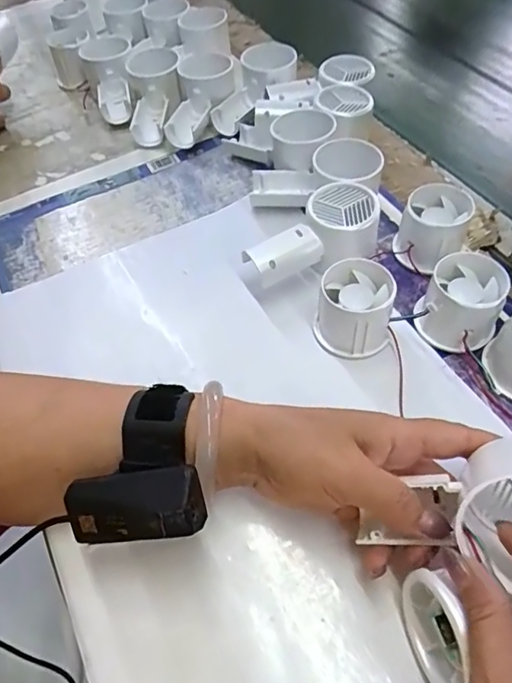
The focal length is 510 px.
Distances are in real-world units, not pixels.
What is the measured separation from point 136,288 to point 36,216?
0.150 metres

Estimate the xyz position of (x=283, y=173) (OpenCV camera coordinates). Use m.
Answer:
(0.025, -0.154, 0.467)

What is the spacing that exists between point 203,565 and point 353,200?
28.6cm

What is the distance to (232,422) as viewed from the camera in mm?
280

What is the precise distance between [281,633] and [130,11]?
0.693 meters

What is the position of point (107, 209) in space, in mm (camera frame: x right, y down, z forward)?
(-144, -128, 492)

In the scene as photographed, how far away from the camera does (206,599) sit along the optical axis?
11.31 inches

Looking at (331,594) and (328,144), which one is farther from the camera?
(328,144)

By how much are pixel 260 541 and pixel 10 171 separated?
45.1 cm

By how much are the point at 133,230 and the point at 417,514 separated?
35.3cm

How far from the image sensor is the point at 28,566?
1.459ft

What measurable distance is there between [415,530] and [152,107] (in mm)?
493

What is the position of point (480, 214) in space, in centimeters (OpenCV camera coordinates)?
(20.3, -11.5, 45.9)

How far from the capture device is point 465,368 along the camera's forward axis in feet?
1.207

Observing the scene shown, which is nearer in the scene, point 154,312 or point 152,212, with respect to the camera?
point 154,312

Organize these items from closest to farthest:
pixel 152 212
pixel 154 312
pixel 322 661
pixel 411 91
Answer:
pixel 322 661
pixel 154 312
pixel 152 212
pixel 411 91

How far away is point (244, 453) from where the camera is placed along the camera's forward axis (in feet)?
0.885

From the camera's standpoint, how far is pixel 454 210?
412 mm

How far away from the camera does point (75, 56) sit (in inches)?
23.36

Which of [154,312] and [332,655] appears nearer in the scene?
[332,655]

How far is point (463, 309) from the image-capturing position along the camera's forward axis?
13.66 inches

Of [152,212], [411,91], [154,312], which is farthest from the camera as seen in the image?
[411,91]

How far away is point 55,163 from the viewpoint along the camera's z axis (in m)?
0.535
